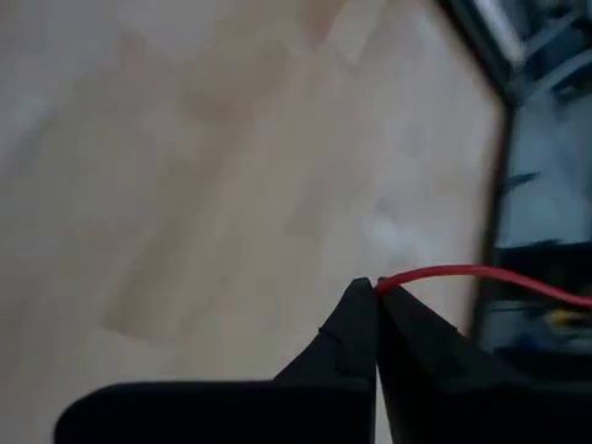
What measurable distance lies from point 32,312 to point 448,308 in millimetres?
414

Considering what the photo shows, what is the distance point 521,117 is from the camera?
0.656 m

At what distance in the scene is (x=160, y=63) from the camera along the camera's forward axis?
0.941ft

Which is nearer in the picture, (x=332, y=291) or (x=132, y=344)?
(x=132, y=344)

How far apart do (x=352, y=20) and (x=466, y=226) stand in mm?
300

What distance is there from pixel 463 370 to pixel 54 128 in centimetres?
25.7

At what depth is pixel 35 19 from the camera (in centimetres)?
24.4

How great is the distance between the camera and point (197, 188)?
0.958ft

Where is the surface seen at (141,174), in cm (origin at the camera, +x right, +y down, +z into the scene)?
(-9.9, -3.1, 26.9)

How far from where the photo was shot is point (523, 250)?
98.6cm

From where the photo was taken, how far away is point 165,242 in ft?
0.899

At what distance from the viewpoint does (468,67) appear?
58.5cm

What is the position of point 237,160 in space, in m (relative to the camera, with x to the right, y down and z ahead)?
(-0.044, -0.047, 0.315)

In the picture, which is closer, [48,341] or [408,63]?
[48,341]

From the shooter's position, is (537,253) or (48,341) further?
(537,253)

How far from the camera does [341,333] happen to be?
70 millimetres

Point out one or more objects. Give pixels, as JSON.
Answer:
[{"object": "thin cord", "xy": [386, 284]}]

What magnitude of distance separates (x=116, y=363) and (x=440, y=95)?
1.579 ft
